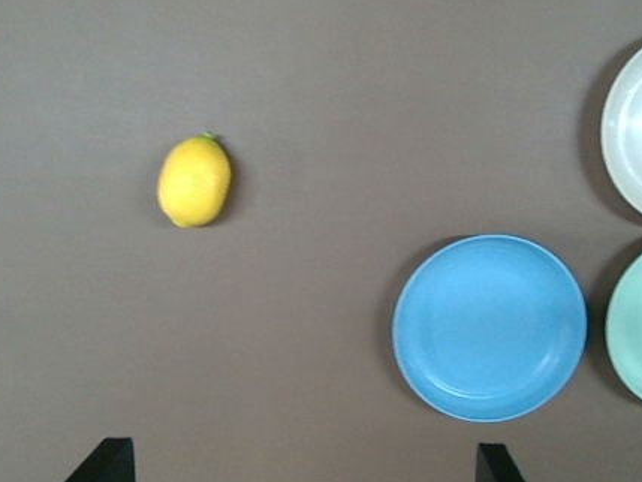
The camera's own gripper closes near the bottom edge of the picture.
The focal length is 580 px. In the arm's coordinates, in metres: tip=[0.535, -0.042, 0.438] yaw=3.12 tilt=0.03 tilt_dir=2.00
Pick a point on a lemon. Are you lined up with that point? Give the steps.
Lemon: pixel (193, 181)
Spot straight below the gripper: (327, 262)
Offset right in the image ~ -0.119 m
Offset up in the image ~ 0.084 m
Image right, in the arm's axes = (cos(yaw), sin(yaw)) = (cos(3.12), sin(3.12)) = (-1.000, 0.022)
Image up, in the arm's axes = (-sin(yaw), cos(yaw)) = (-0.022, -1.000)
Move = offset right * image right + offset up * image up = -0.119 * (-1.000, 0.022) + 0.084 * (-0.022, -1.000) = (0.117, -0.087) m
New position = tip + move = (0.535, -0.042) + (0.117, -0.087) = (0.652, -0.129) m
Distance to move = sqrt(0.117**2 + (-0.087)**2) = 0.146 m
Lined up (within 0.02 m)? 0.146 >= 0.02, so no
